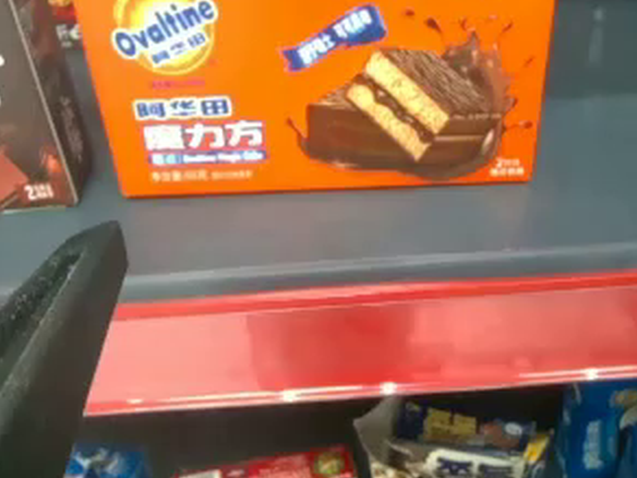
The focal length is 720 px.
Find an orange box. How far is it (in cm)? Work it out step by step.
Position in the image: (317, 44)
Edges: (89, 59), (549, 42)
Size in the image = sqrt((549 - 89)**2 + (59 - 42)**2) = 460 px
Physical size ~ 16.5 cm
Distance = focal length * physical size / size in the image = 720 * 16.5 / 460 = 25.8 cm
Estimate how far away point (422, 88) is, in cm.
26.5
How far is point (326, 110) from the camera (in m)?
0.270
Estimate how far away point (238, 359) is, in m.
0.249
